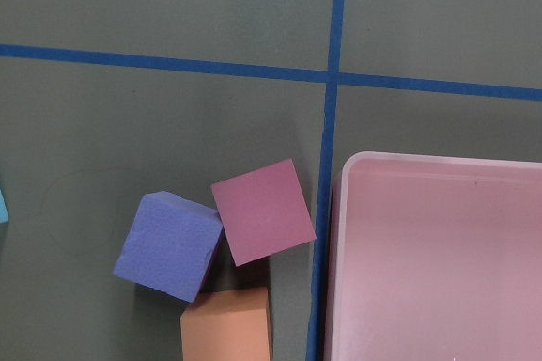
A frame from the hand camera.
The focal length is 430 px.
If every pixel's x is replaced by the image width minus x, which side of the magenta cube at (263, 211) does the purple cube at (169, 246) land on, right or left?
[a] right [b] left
[a] right
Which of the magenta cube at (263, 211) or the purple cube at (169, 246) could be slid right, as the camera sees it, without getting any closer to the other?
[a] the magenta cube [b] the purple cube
[a] the magenta cube
